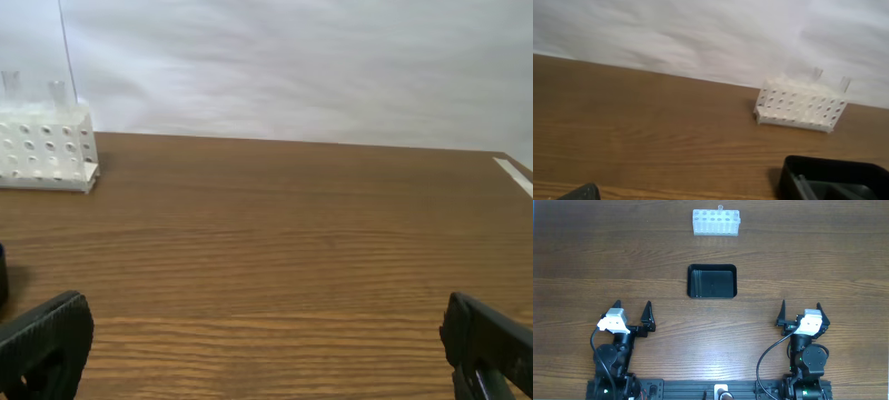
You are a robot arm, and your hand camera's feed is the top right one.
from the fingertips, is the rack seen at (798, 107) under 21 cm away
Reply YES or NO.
NO

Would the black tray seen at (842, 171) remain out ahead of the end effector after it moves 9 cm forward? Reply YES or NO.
YES

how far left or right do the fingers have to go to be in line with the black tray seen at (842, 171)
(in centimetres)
20.5 cm right.

